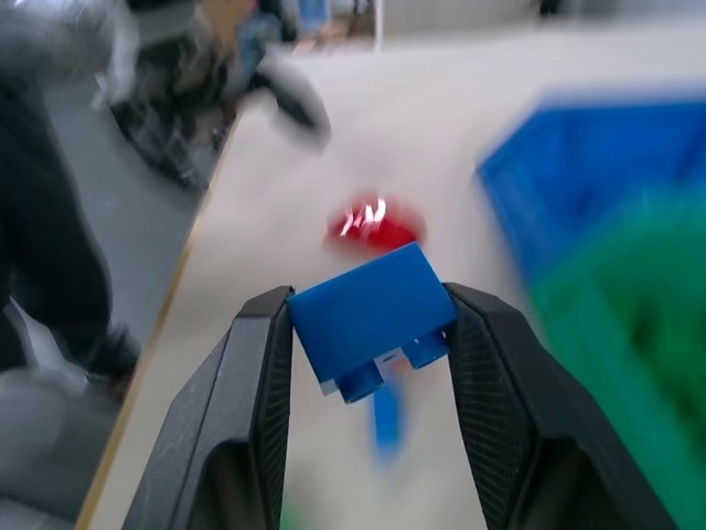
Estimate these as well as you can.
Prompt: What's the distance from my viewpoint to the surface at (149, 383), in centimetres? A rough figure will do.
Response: 24 cm

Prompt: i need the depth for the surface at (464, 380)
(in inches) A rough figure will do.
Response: 3 in

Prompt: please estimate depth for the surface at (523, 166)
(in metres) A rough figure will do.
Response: 0.27 m

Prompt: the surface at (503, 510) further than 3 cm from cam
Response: Yes

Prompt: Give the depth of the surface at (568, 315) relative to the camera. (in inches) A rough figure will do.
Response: 8 in

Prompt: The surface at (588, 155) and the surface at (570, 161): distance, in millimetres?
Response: 11 mm

